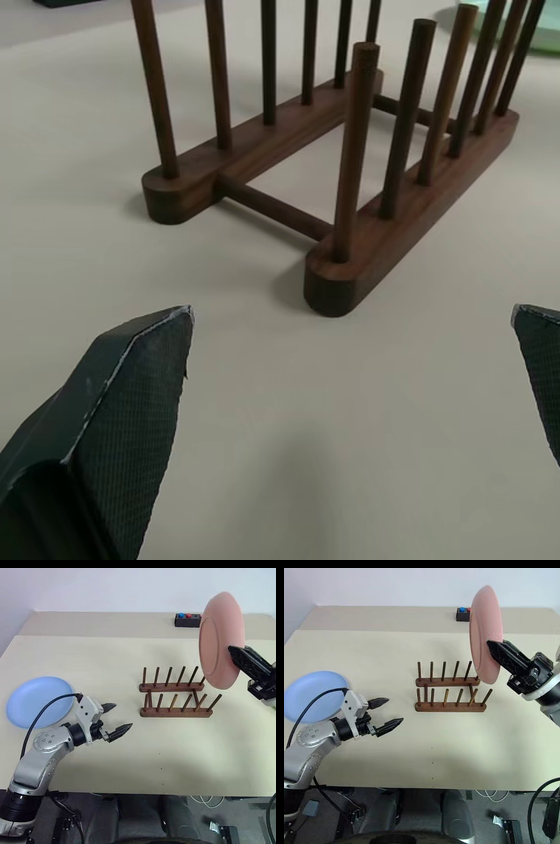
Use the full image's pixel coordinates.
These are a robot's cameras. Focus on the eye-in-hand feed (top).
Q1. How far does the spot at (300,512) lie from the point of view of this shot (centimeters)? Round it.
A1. 12 centimeters

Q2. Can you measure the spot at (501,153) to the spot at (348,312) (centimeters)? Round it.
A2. 18 centimeters

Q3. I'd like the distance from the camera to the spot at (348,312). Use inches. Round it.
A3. 7 inches

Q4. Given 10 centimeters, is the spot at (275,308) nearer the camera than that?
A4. nope

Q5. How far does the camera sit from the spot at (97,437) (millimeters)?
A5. 63 millimeters

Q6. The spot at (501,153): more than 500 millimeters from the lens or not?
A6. nope

